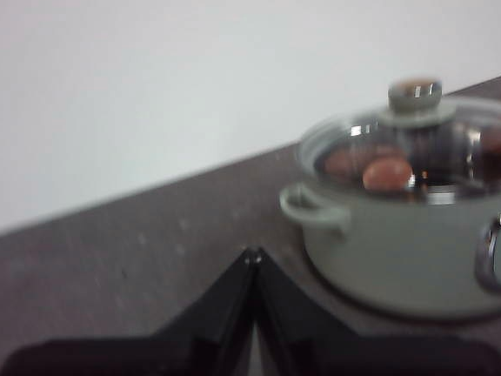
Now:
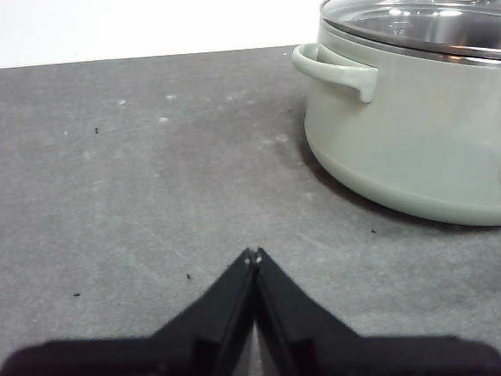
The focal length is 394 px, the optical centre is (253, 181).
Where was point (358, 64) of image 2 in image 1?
[334, 206]
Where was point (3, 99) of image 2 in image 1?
[38, 255]
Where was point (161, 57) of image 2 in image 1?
[169, 181]
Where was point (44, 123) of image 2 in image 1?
[78, 274]
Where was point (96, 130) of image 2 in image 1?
[124, 274]
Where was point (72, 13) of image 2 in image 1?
[88, 162]
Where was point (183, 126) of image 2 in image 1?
[199, 255]
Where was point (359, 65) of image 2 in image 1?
[335, 207]
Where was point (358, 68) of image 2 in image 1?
[334, 211]
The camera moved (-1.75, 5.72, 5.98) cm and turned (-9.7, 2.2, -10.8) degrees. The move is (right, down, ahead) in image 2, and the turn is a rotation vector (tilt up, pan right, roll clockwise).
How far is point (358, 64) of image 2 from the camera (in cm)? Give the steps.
In image 1: (334, 206)
Lens distortion: small
Corrected for the turn = (334, 206) rotated by (9.7, -2.2, 10.8) degrees = (319, 153)
Shift in y = 153 - 64 = 89 px
Pixels from centre = 153 - 181 = -28 px
Depth = (focal length × move down - pixels from centre × move ahead) / shift = (394 × 5.72 - (-28) × 5.98) / 89 = (2253.68 - (-167.44)) / 89 = 2421.12 / 89 = 27.2 cm
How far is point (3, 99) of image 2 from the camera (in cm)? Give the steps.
In image 1: (38, 255)
Lens distortion: small
Corrected for the turn = (38, 255) rotated by (9.7, -2.2, 10.8) degrees = (16, 145)
Shift in y = 145 - 99 = 46 px
Pixels from centre = 145 - 181 = -36 px
Depth = (focal length × move down - pixels from centre × move ahead) / shift = (394 × 5.72 - (-36) × 5.98) / 46 = (2253.68 - (-215.28)) / 46 = 2468.96 / 46 = 53.7 cm
